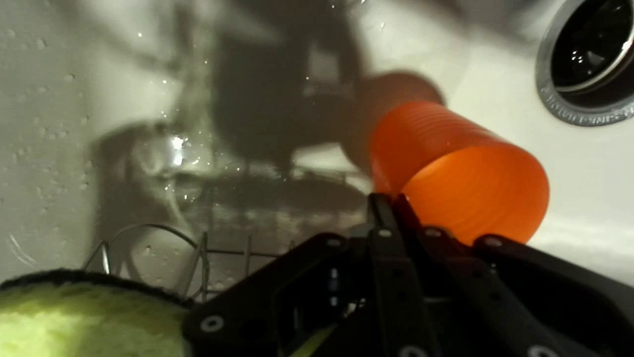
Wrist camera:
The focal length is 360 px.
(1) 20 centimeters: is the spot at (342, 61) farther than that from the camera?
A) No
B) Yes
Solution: B)
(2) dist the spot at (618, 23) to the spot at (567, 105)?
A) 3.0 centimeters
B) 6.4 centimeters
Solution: B)
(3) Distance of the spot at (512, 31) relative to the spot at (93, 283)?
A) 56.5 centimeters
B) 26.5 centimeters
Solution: B)
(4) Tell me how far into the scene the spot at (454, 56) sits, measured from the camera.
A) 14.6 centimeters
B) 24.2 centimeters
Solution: B)
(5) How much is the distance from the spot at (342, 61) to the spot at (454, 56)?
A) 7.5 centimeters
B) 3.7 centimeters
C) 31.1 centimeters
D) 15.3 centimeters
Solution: A)
